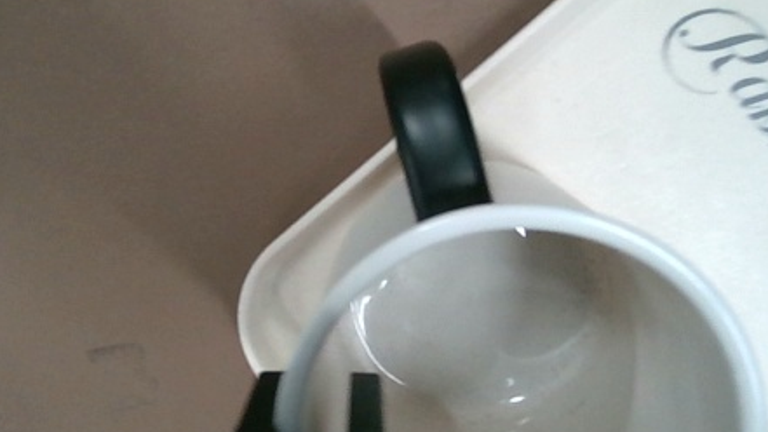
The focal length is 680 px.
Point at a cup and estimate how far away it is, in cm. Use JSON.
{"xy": [538, 337], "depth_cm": 20.8}
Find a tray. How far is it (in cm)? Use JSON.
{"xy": [713, 89], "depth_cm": 19.6}
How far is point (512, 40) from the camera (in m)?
0.191
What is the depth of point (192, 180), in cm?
21.5
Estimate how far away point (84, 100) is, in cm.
21.2
